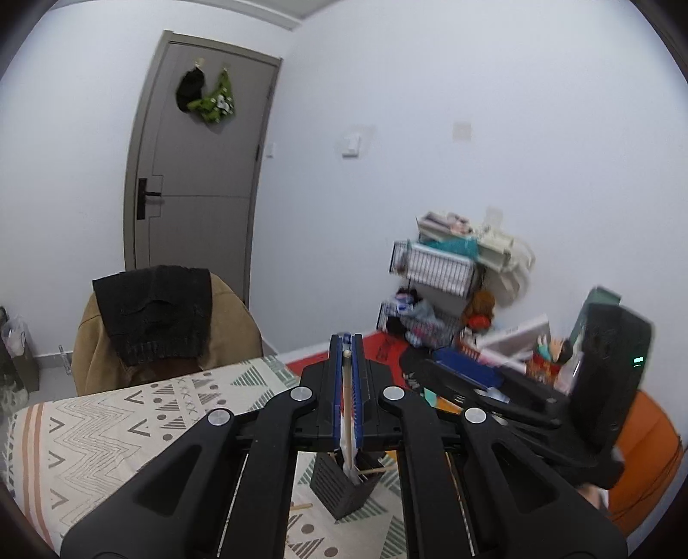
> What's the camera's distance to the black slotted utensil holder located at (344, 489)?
8.8 inches
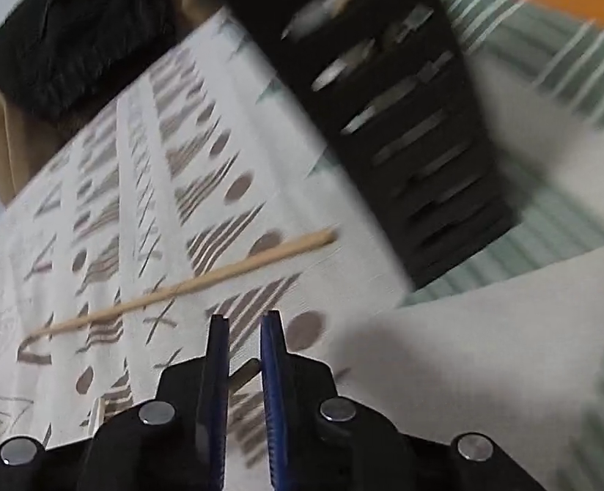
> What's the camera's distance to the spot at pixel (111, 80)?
19.0 inches
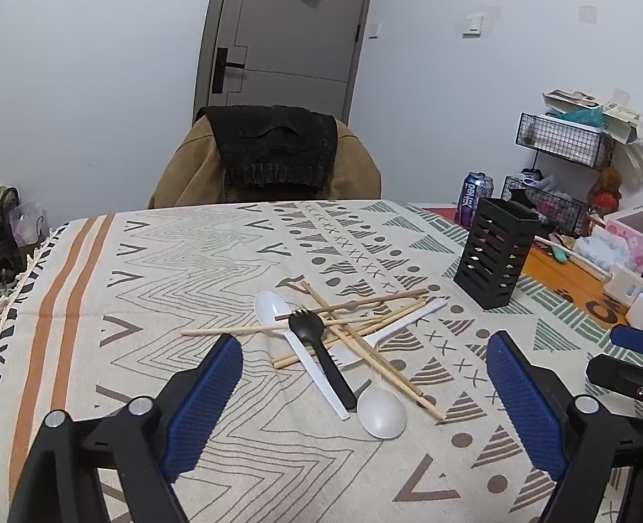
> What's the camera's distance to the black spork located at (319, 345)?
11.5 inches
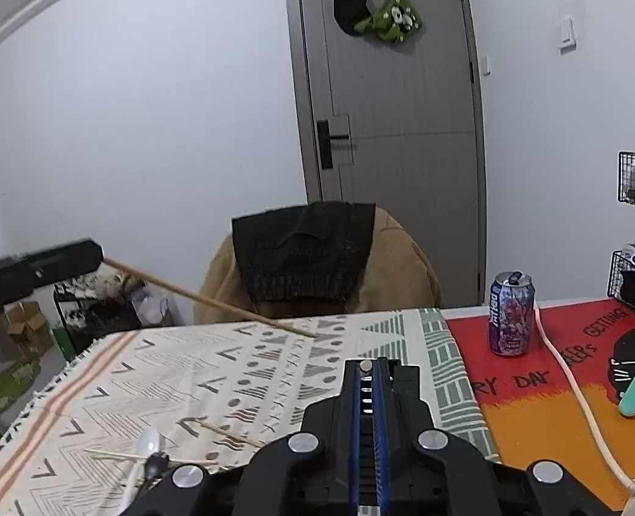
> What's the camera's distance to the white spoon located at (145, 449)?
15.1 inches
